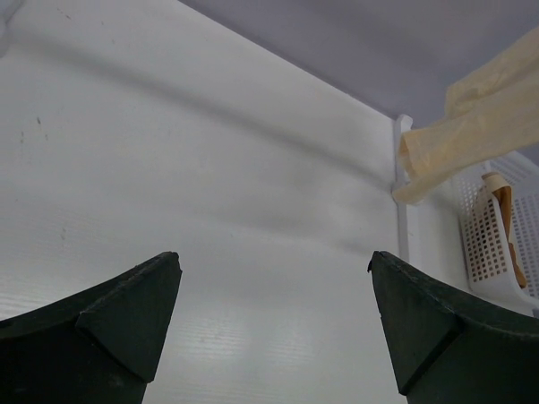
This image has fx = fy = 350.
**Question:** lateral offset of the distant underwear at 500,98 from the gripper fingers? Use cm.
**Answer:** right by 22.9

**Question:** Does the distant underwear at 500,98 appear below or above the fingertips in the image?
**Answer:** above

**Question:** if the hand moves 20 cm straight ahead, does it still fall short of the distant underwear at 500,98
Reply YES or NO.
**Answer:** YES

